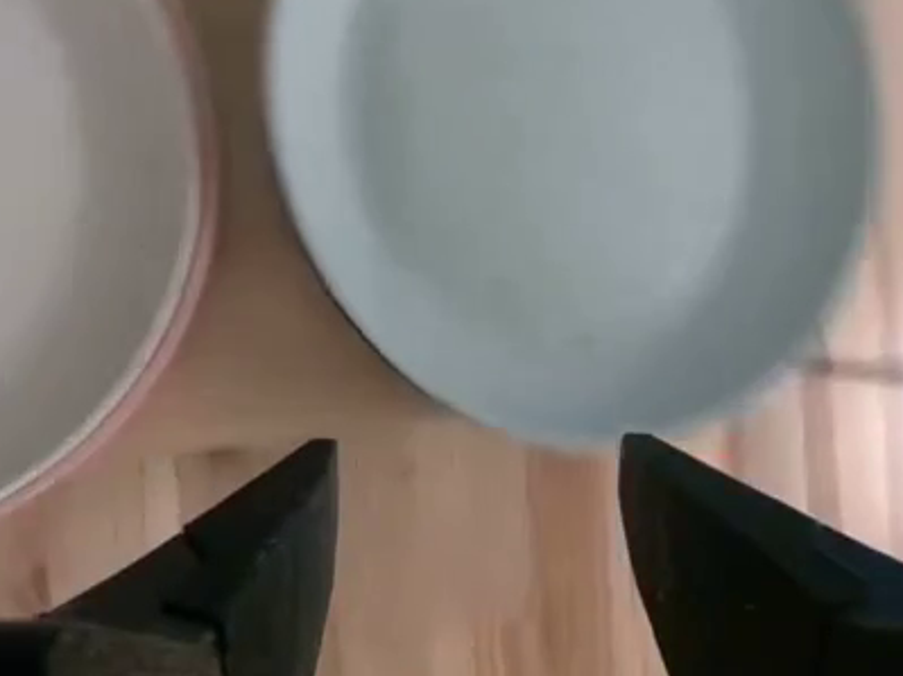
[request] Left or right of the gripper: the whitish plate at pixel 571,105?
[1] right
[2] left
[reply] 1
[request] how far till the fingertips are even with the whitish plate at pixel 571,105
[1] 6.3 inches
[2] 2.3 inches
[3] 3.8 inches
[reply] 1
